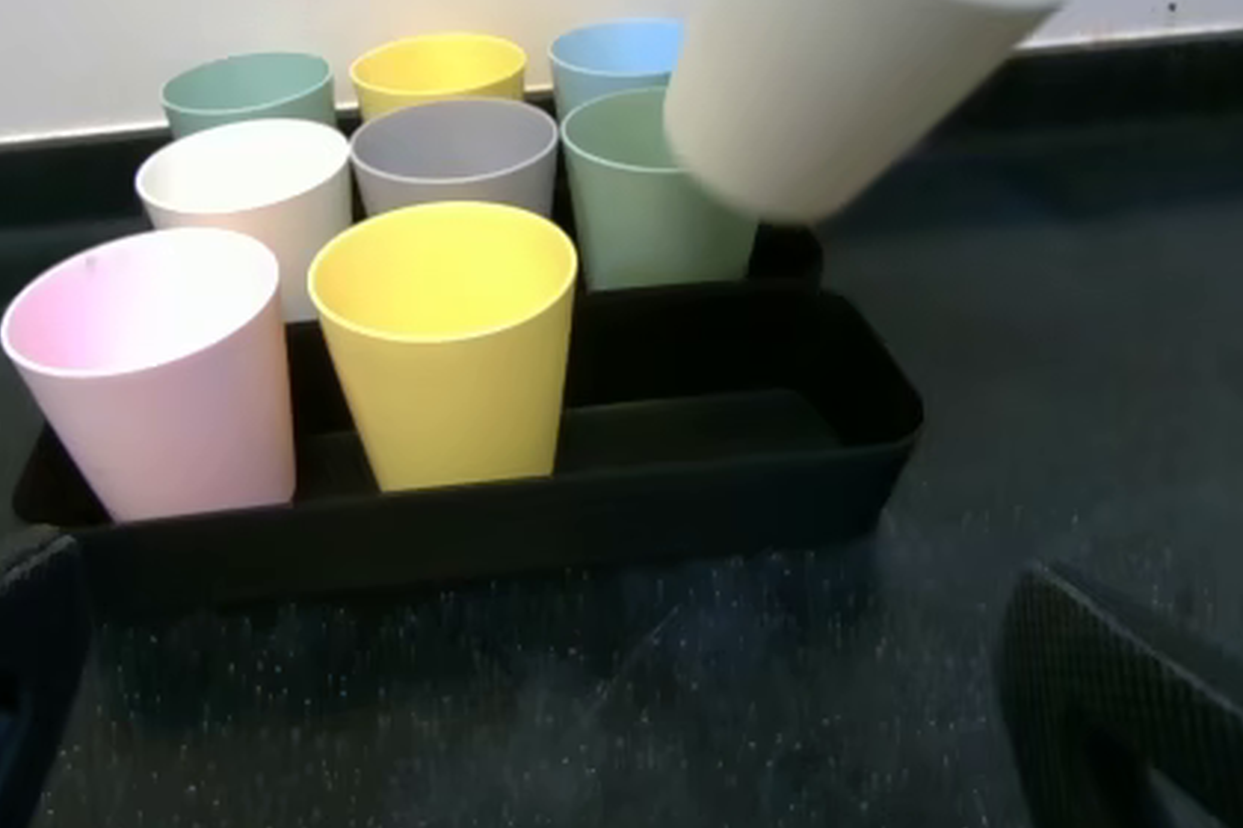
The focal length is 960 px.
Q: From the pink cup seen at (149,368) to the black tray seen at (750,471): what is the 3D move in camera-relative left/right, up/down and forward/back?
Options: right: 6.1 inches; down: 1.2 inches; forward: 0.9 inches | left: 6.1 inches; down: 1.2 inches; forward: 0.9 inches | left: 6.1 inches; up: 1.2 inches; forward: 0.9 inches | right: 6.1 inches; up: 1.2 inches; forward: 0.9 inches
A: right: 6.1 inches; down: 1.2 inches; forward: 0.9 inches
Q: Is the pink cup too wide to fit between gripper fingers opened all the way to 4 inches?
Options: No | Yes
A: No
